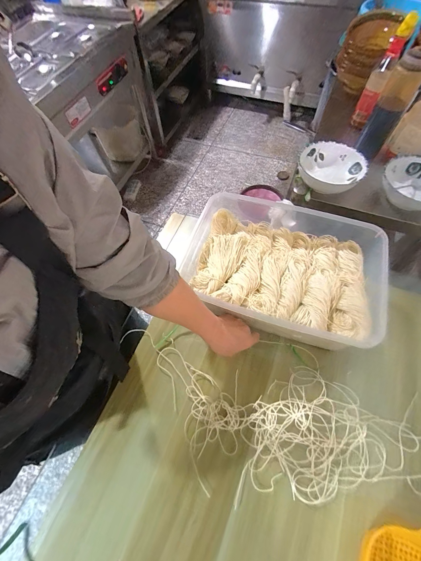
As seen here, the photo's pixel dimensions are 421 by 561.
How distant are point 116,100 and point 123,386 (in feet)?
4.998

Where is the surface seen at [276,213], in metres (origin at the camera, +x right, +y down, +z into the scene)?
(0.203, -0.206, 0.767)

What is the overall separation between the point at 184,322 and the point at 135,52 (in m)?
1.683

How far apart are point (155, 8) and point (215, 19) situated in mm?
414

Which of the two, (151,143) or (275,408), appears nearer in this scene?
(275,408)

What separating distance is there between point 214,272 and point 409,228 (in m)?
0.537

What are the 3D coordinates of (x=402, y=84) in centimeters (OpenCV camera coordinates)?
(46.9, -47.9, 61.0)

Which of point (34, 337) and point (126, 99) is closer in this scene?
point (34, 337)

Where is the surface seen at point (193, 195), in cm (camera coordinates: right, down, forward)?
(-11.7, -58.9, 171.9)

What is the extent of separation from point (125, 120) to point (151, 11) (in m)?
0.763

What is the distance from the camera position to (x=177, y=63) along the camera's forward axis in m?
1.679

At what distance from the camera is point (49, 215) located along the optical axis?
19.4 centimetres

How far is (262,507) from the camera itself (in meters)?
0.460

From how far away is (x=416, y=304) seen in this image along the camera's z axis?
22.51 inches

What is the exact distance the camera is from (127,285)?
12.11 inches

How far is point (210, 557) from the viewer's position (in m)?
0.415

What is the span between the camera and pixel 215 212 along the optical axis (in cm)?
60.1

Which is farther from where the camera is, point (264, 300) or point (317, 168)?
point (317, 168)

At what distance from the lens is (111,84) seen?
1268 millimetres

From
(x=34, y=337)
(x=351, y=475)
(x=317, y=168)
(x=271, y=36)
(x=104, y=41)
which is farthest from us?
(x=271, y=36)

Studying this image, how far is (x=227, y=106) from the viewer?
2037 mm

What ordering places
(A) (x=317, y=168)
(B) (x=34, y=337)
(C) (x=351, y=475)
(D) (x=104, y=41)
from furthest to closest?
1. (D) (x=104, y=41)
2. (A) (x=317, y=168)
3. (C) (x=351, y=475)
4. (B) (x=34, y=337)

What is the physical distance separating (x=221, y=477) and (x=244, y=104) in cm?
236.4
